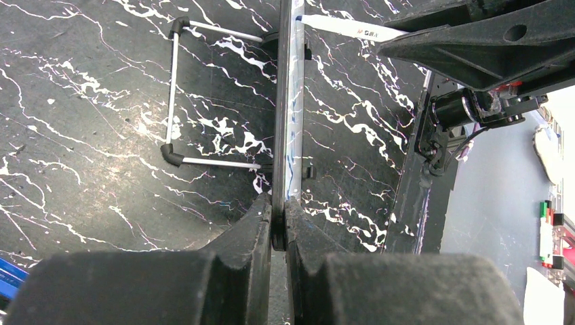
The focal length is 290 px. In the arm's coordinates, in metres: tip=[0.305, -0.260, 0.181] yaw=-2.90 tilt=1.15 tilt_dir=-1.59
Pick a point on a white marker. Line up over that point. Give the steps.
White marker: pixel (348, 27)
Spot straight below the gripper: (194, 212)
Offset right in the image ≈ 0.049 m
Offset up in the image ≈ 0.115 m
Image right, in the arm's axes = (cos(yaw), sin(yaw)) = (cos(-2.90), sin(-2.90)) = (-0.971, -0.239)
Image up, in the arm's axes = (-sin(yaw), cos(yaw)) = (0.239, -0.971)
Move = offset right * image right + offset up * image up = 0.049 * (-0.971, -0.239) + 0.115 * (0.239, -0.971) = (-0.020, -0.123) m
New position = tip + move = (0.305, -0.260) + (-0.020, -0.123) = (0.285, -0.383) m
Length of the move = sqrt((-0.020)^2 + (-0.123)^2) = 0.125 m
Lined up to begin with (within 0.02 m)? 0.125 >= 0.02, so no
